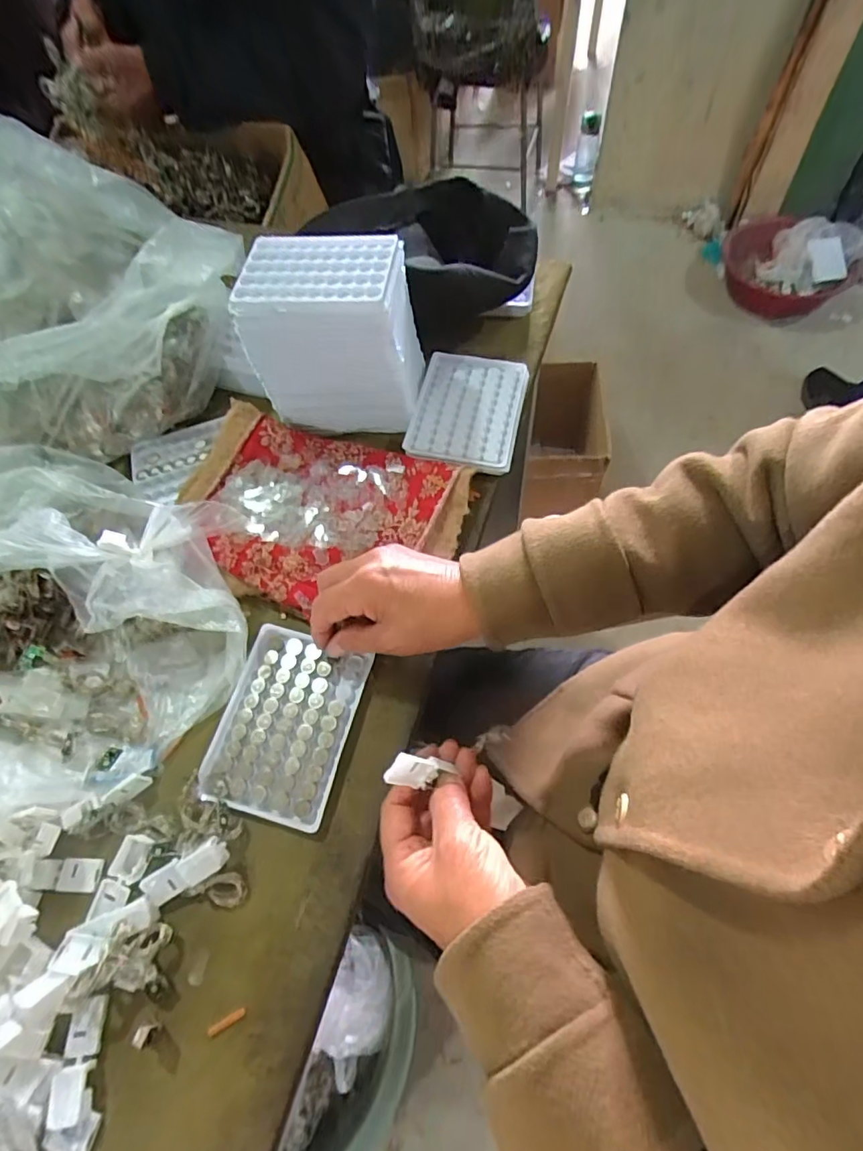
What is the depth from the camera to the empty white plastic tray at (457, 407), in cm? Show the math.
Edge pixels: (479, 356), (456, 465)
True span across the line of sight ≈ 10.2 cm
Apparent span = √((479 − 456)² + (465 − 356)²) = 111 px
Focal length ≈ 530 px
Distance = focal length × true span ÷ apparent span = 530 × 10.2 ÷ 111 = 48.7 cm
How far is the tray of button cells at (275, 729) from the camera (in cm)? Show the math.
Edge pixels: (309, 635), (251, 816)
True span across the line of sight ≈ 13.6 cm
Apparent span = √((309 − 251)² + (816 − 635)²) = 190 px
Distance = focal length × true span ÷ apparent span = 530 × 13.6 ÷ 190 = 37.9 cm
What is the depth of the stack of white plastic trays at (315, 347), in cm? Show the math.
Edge pixels: (329, 236), (330, 433)
True span across the line of sight ≈ 17.3 cm
Apparent span = √((330 − 329)² + (433 − 236)²) = 197 px
Distance = focal length × true span ÷ apparent span = 530 × 17.3 ÷ 197 = 46.5 cm
